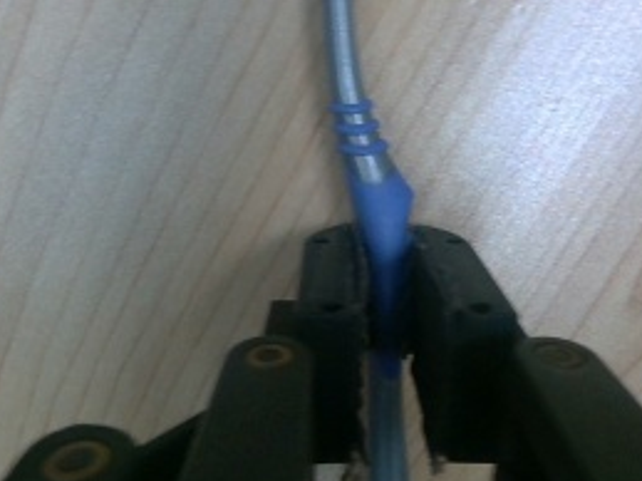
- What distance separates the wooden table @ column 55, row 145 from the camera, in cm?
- 10.2 centimetres
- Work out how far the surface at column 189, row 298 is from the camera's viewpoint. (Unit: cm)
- 10.9 centimetres
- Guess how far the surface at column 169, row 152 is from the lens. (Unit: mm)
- 102 millimetres
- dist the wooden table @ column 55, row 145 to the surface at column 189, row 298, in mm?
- 39 millimetres
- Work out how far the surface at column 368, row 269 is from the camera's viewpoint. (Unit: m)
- 0.088 metres
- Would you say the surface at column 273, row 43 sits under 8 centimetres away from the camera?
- no
